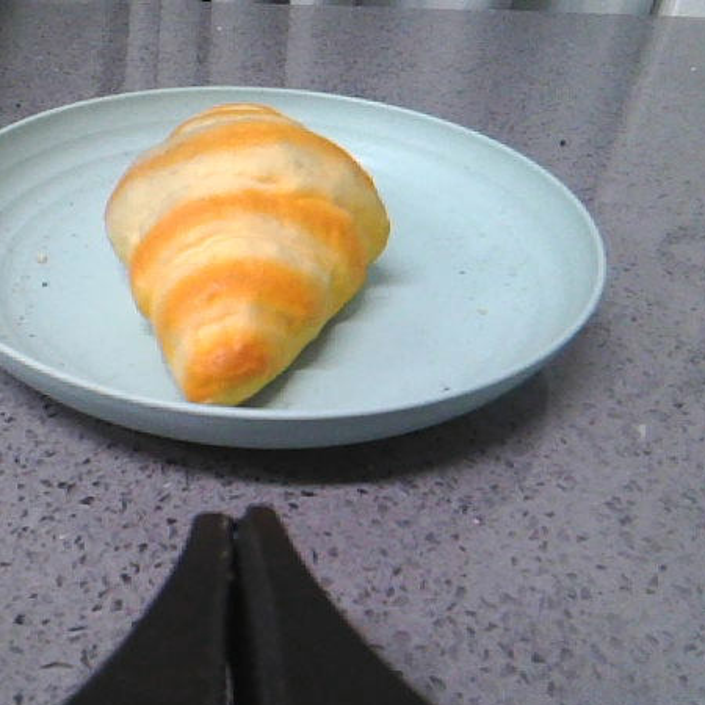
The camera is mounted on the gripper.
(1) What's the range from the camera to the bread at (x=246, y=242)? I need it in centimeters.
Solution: 19.6 centimeters.
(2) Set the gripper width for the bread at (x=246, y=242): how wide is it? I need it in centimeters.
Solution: 7.4 centimeters.
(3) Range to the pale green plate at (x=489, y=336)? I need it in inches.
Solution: 8.7 inches.
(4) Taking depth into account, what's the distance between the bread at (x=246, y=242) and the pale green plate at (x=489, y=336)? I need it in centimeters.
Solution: 7.8 centimeters.
